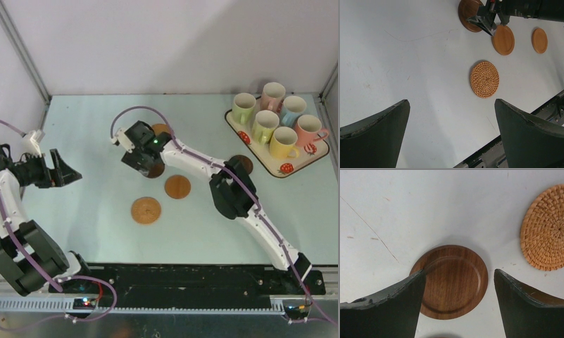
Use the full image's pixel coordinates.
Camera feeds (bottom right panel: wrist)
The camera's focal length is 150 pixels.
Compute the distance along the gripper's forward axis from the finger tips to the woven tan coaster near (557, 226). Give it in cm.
6.3 centimetres
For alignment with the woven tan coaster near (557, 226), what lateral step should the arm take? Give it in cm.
Right by 12.2 centimetres
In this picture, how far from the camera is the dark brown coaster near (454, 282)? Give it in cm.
16.3 centimetres
